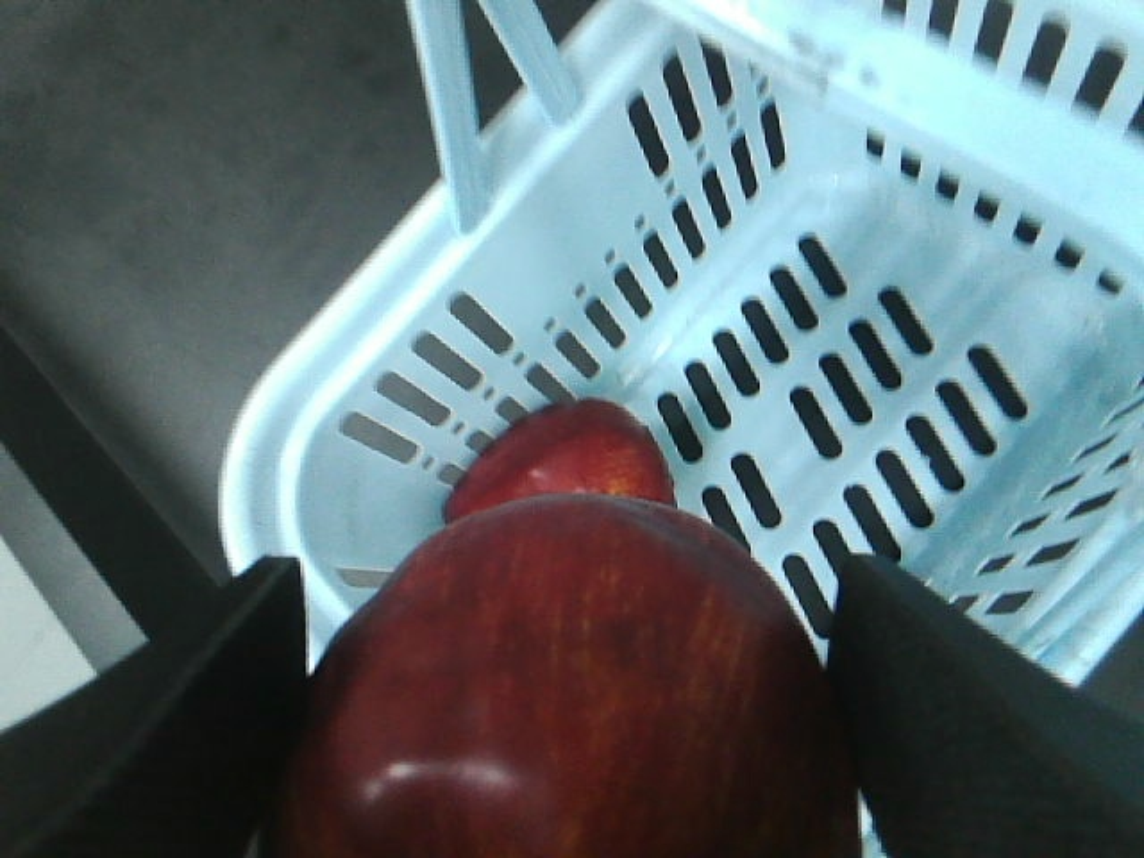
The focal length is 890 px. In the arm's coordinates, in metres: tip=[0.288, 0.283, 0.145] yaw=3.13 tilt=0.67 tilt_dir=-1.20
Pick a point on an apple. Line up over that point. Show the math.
Apple: at (578, 678)
Where the gripper would land: (573, 623)
Error right in the image ≈ 0.009 m
Error up in the image ≈ -0.005 m
Image right, in the arm's axes = (cos(yaw), sin(yaw)) = (cos(3.13), sin(3.13)) = (-1.000, 0.012)
Image up, in the arm's axes = (-sin(yaw), cos(yaw)) = (-0.012, -1.000)
Move = error right · image right + error up · image up = 0.009 · (-1.000, 0.012) + (-0.005) · (-0.012, -1.000) = (-0.009, 0.005) m
Target = tip + move = (0.288, 0.283) + (-0.009, 0.005) = (0.279, 0.288) m
Length of the move = √((-0.009)² + 0.005²) = 0.010 m
Lined up already (within 0.02 m)? 0.010 < 0.02, so yes
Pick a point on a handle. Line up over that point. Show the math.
Handle: at (458, 133)
Where the gripper would land: (573, 623)
Error right in the image ≈ -0.048 m
Error up in the image ≈ 0.119 m
Image right, in the arm's axes = (cos(yaw), sin(yaw)) = (cos(3.13), sin(3.13)) = (-1.000, 0.012)
Image up, in the arm's axes = (-sin(yaw), cos(yaw)) = (-0.012, -1.000)
Move = error right · image right + error up · image up = -0.048 · (-1.000, 0.012) + 0.119 · (-0.012, -1.000) = (0.047, -0.120) m
Target = tip + move = (0.288, 0.283) + (0.047, -0.120) = (0.335, 0.163) m
Length of the move = √(0.047² + (-0.120)²) = 0.129 m
Lined up already (within 0.02 m)? 0.129 ≥ 0.02, so no
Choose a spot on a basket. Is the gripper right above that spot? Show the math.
Basket: at (835, 240)
Where the gripper would land: (573, 623)
Error right in the image ≈ 0.047 m
Error up in the image ≈ 0.158 m
Image right, in the arm's axes = (cos(yaw), sin(yaw)) = (cos(3.13), sin(3.13)) = (-1.000, 0.012)
Image up, in the arm's axes = (-sin(yaw), cos(yaw)) = (-0.012, -1.000)
Move = error right · image right + error up · image up = 0.047 · (-1.000, 0.012) + 0.158 · (-0.012, -1.000) = (-0.049, -0.157) m
Target = tip + move = (0.288, 0.283) + (-0.049, -0.157) = (0.239, 0.126) m
Length of the move = √((-0.049)² + (-0.157)²) = 0.164 m
Lined up (within 0.02 m)? 0.164 ≥ 0.02, so no
